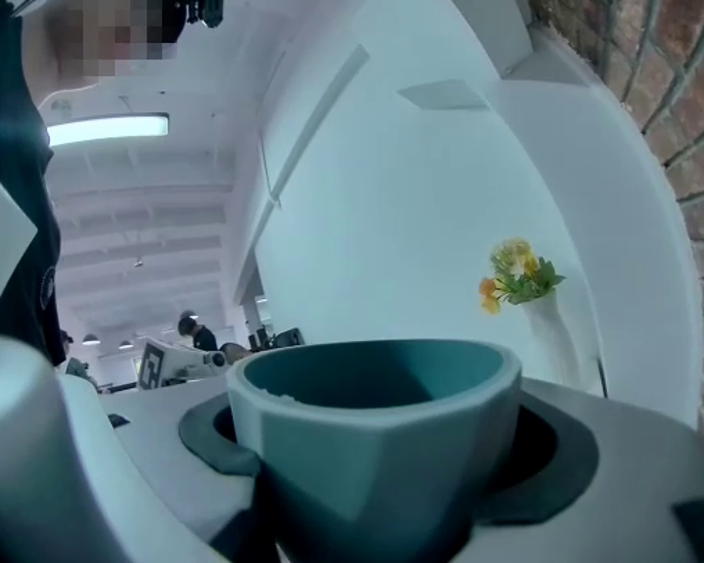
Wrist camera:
Compute the norm of the vector from the surface at (485, 92) to the surface at (318, 94).
About 92.9 centimeters.
Which lies at a shorter distance from the camera: the surface at (286, 301) or the surface at (423, 162)?
The surface at (423, 162) is closer.
checking depth order, the surface at (383, 97) or the surface at (318, 94) nearer the camera?
It's the surface at (383, 97).
Find the distance between the surface at (363, 290) and the camera.
Maybe 91.1 centimeters.
Quick one: the surface at (478, 212) nearer the lens than the surface at (485, 92)? Yes or no?
No
